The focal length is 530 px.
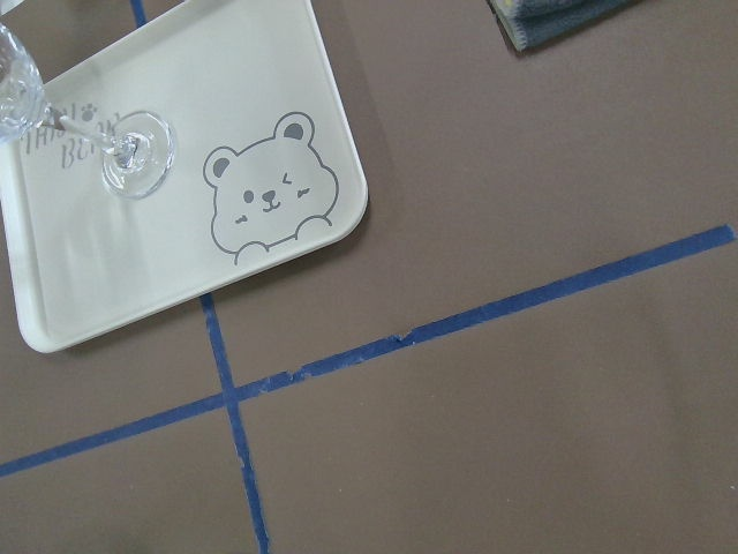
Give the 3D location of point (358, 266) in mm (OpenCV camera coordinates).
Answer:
(-8, -6, 352)

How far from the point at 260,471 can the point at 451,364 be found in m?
0.15

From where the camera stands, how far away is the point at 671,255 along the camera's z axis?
11.52 inches

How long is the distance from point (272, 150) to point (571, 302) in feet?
0.74

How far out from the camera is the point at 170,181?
0.41m

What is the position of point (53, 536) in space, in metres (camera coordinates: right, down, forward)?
(-0.244, 0.201, 0.409)

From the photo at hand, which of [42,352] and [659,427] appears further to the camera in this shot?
[42,352]

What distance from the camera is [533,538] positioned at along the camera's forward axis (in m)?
0.30

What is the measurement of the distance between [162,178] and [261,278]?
11.9cm

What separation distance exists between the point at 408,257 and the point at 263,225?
10.9cm

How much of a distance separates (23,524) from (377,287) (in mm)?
345

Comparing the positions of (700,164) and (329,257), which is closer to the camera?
(700,164)

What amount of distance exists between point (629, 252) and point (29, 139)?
484mm

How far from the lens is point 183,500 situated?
0.38 m

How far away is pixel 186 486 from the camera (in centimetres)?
37.5

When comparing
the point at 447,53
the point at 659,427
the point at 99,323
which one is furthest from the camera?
the point at 99,323

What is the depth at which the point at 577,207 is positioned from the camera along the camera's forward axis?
312 millimetres

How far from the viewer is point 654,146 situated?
302mm

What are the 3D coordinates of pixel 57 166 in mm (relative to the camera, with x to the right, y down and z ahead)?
(-264, -91, 448)

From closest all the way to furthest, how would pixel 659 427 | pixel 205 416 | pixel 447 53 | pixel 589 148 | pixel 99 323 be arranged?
pixel 659 427, pixel 589 148, pixel 447 53, pixel 205 416, pixel 99 323

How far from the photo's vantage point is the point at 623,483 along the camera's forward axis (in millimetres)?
288

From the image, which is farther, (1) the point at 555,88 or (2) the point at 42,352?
(2) the point at 42,352

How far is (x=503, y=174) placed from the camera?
12.89 inches
